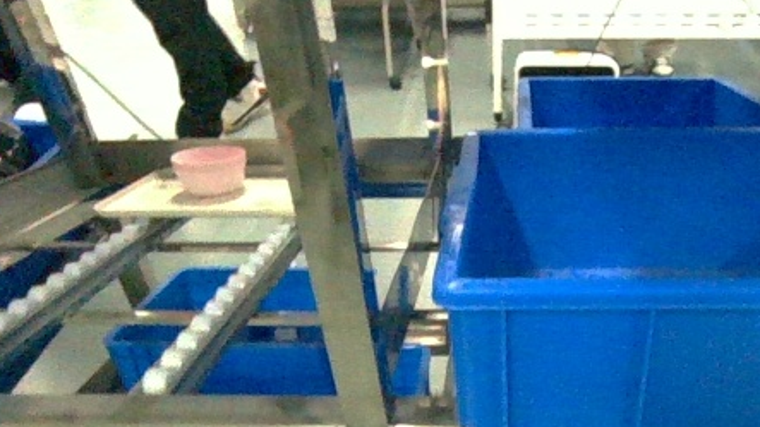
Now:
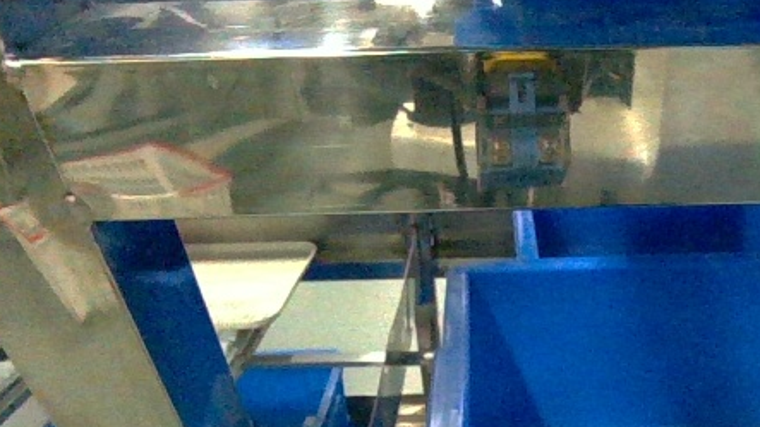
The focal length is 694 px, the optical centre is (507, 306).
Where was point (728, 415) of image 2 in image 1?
[677, 260]
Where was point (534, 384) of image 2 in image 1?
[530, 229]
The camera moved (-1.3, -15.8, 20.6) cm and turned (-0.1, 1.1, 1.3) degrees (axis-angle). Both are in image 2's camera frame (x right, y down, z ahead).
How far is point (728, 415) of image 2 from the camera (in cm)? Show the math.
In image 1: (677, 260)
Lens distortion: small
Corrected for the turn = (677, 260) rotated by (0.1, -1.1, -1.3) degrees = (662, 255)
Shift in y = 255 - 415 = -160 px
Pixels from centre = 255 - 306 = -51 px
Depth = (focal length * move down - pixels from centre * move ahead) / shift = (694 * (-15.8) - (-51) * 20.6) / (-160) = (-10965.2 - (-1050.6)) / (-160) = -9914.6 / (-160) = 62.0 cm
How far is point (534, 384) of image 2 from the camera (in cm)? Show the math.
In image 1: (530, 229)
Lens distortion: small
Corrected for the turn = (530, 229) rotated by (0.1, -1.1, -1.3) degrees = (515, 227)
Shift in y = 227 - 384 = -157 px
Pixels from centre = 227 - 306 = -79 px
Depth = (focal length * move down - pixels from centre * move ahead) / shift = (694 * (-15.8) - (-79) * 20.6) / (-157) = (-10965.2 - (-1627.4)) / (-157) = -9337.8 / (-157) = 59.5 cm
